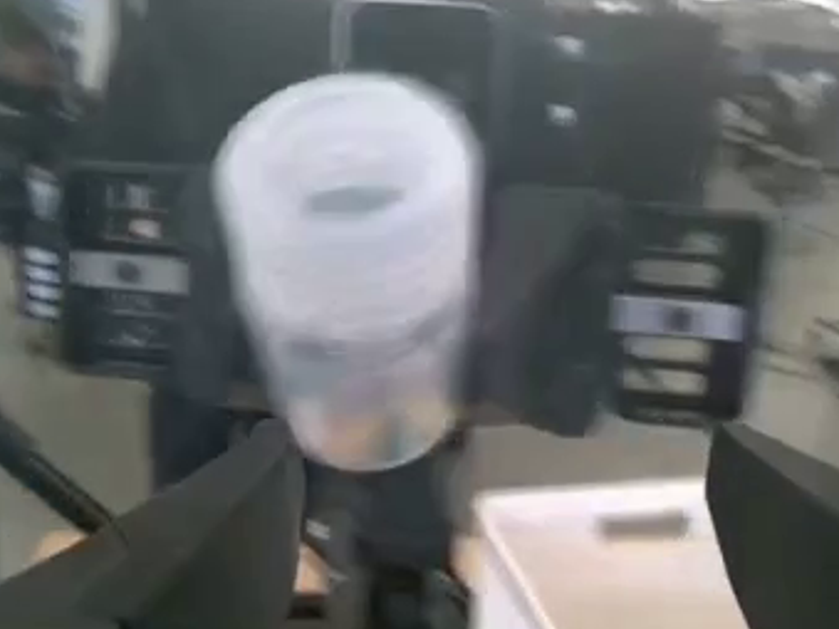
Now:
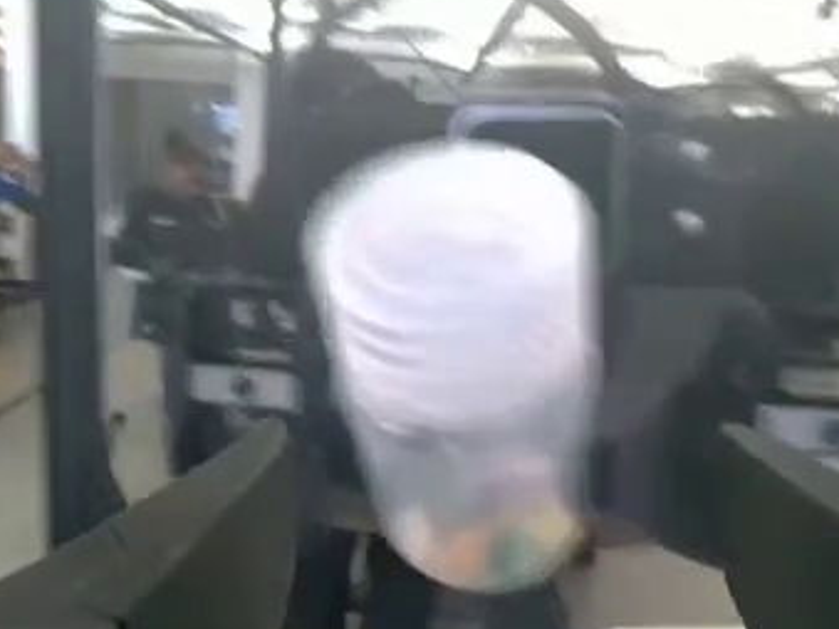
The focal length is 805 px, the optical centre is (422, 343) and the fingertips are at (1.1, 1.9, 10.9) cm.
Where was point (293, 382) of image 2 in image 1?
[181, 266]
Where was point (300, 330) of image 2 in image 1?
[182, 215]
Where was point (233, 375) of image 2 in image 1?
[117, 261]
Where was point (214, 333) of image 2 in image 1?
[91, 218]
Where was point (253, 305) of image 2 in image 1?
[128, 190]
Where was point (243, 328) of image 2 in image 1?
[122, 212]
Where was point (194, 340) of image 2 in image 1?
[72, 227]
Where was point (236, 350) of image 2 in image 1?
[117, 235]
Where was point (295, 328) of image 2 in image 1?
[175, 211]
